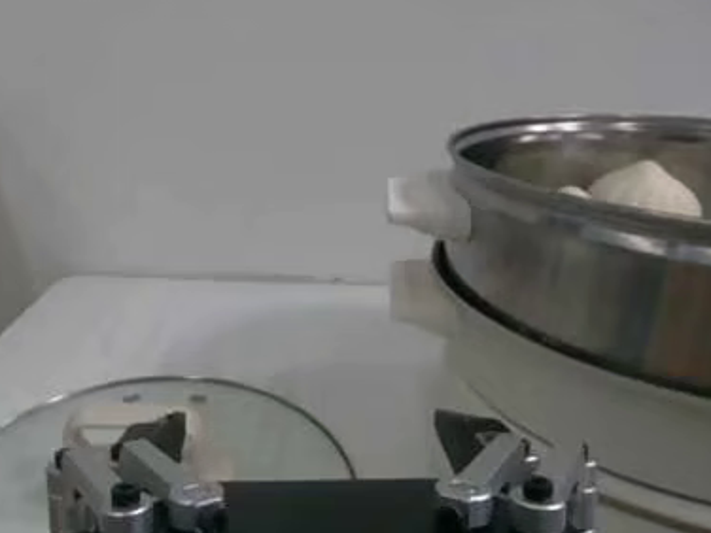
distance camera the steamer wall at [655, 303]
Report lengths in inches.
10.5
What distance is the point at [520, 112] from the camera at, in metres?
0.659
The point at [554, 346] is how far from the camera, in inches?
11.8
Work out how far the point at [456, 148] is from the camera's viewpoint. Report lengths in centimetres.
39.7
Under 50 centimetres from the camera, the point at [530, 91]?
no
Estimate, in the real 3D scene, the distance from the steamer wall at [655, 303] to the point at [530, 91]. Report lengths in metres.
0.433
